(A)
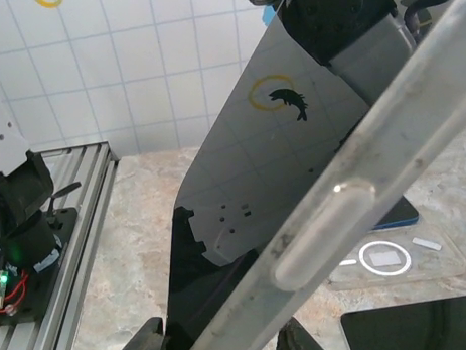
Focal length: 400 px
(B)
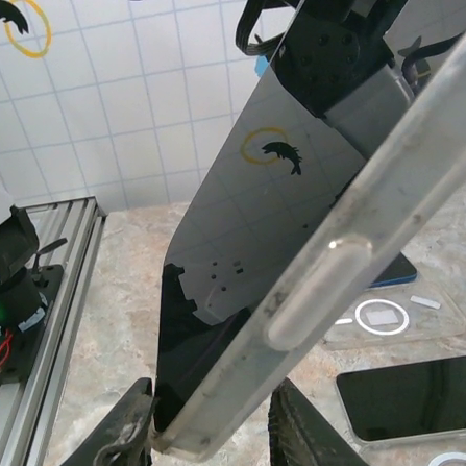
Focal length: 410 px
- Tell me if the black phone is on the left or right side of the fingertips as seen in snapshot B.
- right
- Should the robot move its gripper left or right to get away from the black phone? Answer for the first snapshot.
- left
